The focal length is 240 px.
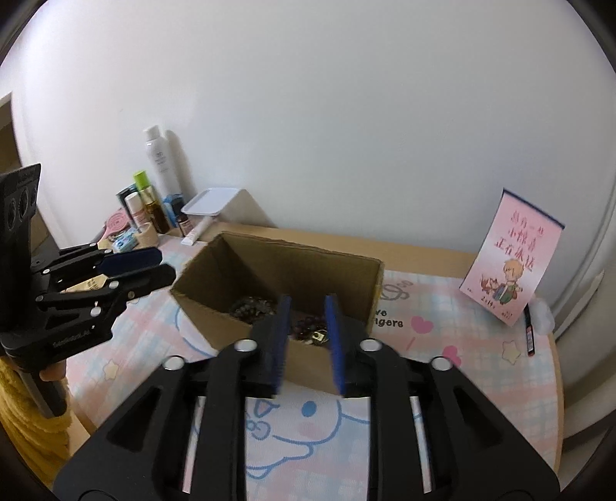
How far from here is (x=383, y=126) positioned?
11.77 inches

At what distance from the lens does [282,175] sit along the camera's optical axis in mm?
401

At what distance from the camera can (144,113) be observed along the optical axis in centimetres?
38.3

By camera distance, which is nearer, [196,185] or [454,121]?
[454,121]

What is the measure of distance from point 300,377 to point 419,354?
0.467 feet

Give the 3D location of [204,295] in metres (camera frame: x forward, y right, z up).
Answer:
(0.239, -0.112, -0.056)

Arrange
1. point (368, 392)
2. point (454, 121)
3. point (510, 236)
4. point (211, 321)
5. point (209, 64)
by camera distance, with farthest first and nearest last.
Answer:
1. point (209, 64)
2. point (454, 121)
3. point (510, 236)
4. point (211, 321)
5. point (368, 392)

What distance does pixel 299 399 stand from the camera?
212 mm

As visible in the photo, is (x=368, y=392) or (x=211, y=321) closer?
(x=368, y=392)

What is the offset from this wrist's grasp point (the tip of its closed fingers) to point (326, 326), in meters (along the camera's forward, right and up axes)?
(0.137, 0.021, -0.060)

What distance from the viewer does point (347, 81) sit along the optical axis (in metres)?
0.27

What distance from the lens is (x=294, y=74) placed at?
285 mm

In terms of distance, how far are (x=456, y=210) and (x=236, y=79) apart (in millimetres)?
421

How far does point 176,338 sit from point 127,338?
9.9cm

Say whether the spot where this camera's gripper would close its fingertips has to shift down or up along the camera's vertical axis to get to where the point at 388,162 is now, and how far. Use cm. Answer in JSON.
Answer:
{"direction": "up", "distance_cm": 16.0}

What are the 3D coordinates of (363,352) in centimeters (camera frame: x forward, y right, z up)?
(7.5, 2.0, -3.8)

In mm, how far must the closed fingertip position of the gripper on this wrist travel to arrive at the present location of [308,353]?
45

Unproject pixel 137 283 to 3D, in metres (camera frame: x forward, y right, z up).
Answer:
(0.126, -0.112, -0.026)

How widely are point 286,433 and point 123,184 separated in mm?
761

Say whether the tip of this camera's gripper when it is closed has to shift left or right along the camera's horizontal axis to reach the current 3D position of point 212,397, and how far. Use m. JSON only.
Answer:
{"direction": "left", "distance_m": 0.028}

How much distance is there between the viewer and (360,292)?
9.06 inches

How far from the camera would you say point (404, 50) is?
218 mm

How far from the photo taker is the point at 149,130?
14.18 inches

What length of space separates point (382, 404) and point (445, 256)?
372mm

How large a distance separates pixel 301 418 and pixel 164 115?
56.7 centimetres

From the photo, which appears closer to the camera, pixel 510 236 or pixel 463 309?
pixel 510 236

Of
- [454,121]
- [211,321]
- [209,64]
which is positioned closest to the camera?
[211,321]
